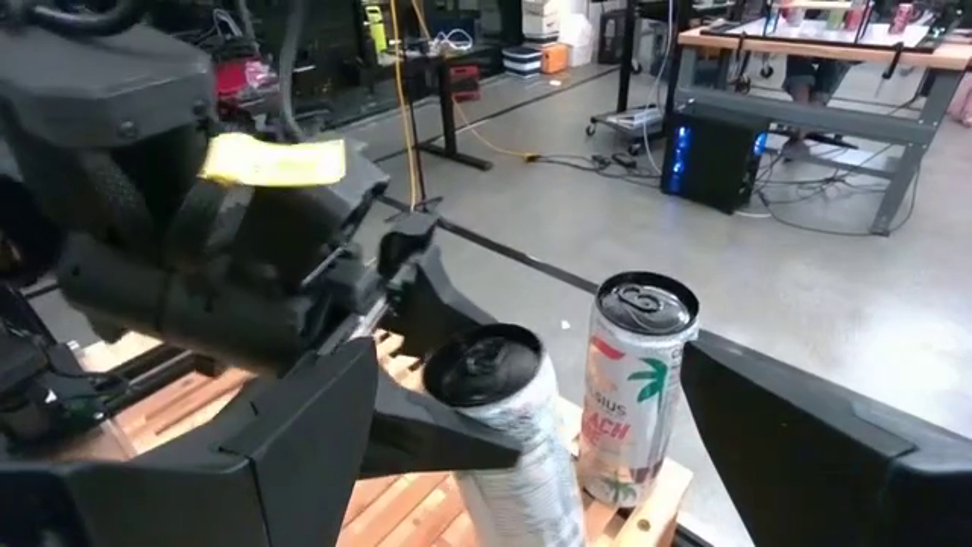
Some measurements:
Tell me whether the white can located at (x=638, y=388) is above or below the gripper axis in the wrist view, and how far. Measure in inches. Answer: down 3.7
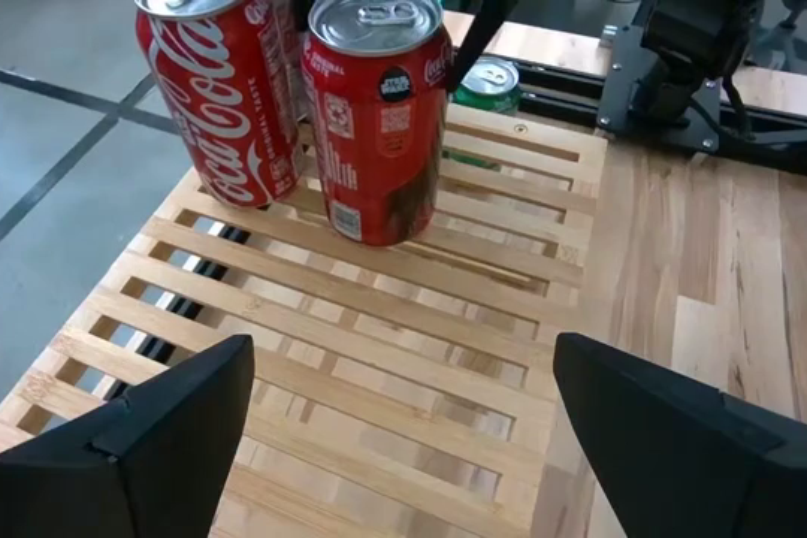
Tell me whether the Coca-Cola can located at (x=220, y=97) is above or below the gripper axis in the wrist view, and how far. Measure in inches. Answer: up 2.2
